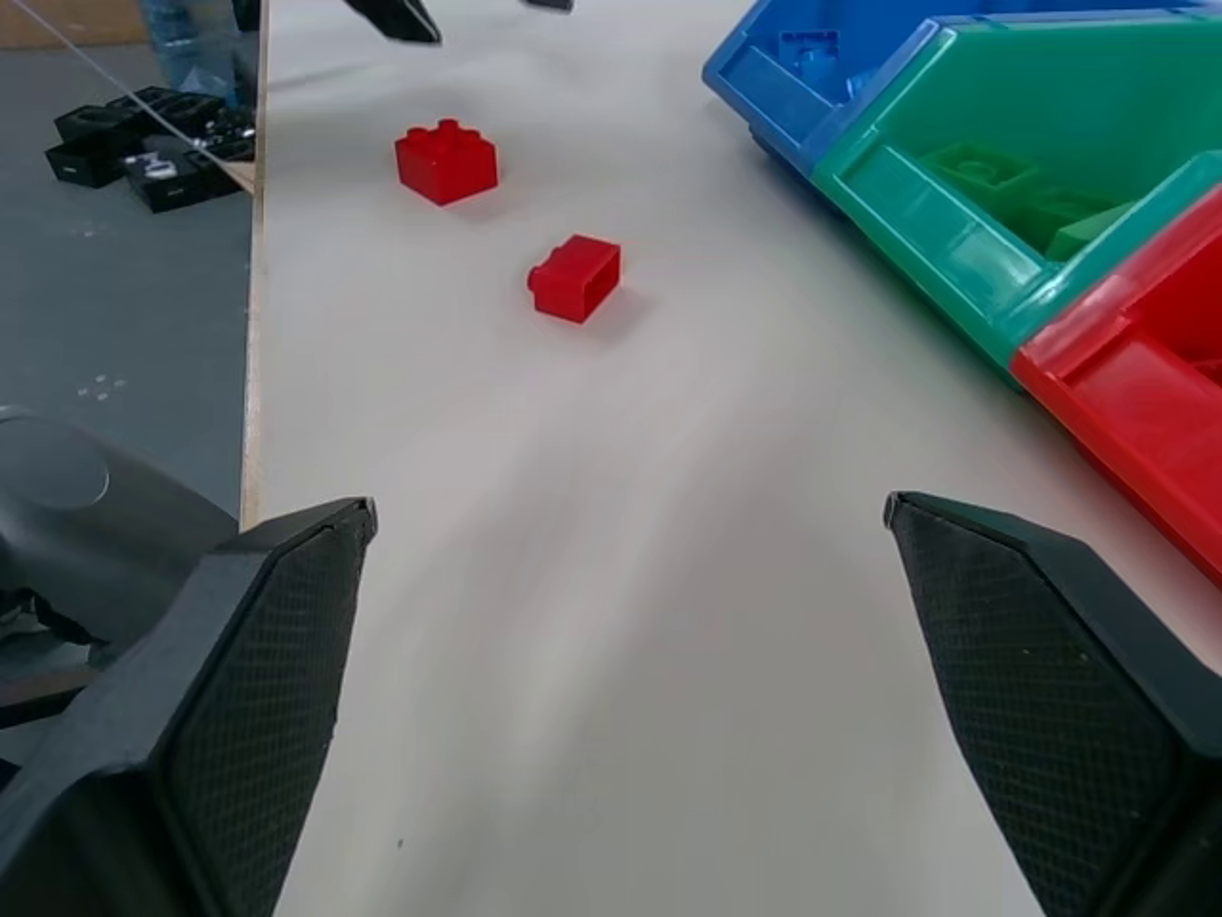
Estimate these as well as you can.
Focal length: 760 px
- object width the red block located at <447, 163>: 30 mm
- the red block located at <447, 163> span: 43 mm
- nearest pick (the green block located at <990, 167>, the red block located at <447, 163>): The green block
